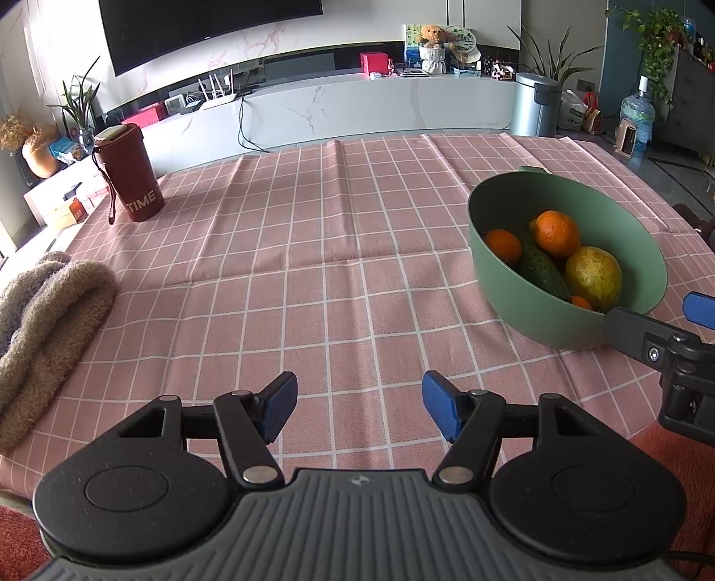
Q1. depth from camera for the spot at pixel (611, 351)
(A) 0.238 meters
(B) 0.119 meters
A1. (A) 0.238 meters

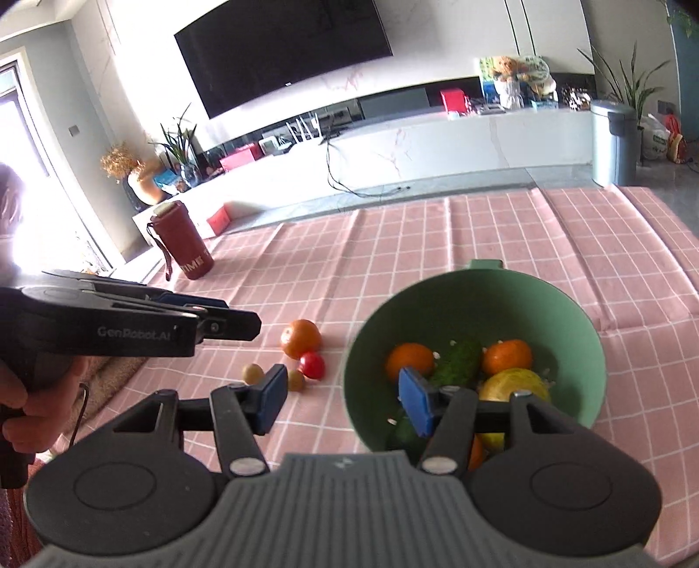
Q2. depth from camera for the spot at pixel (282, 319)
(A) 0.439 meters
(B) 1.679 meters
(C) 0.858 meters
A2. (A) 0.439 meters

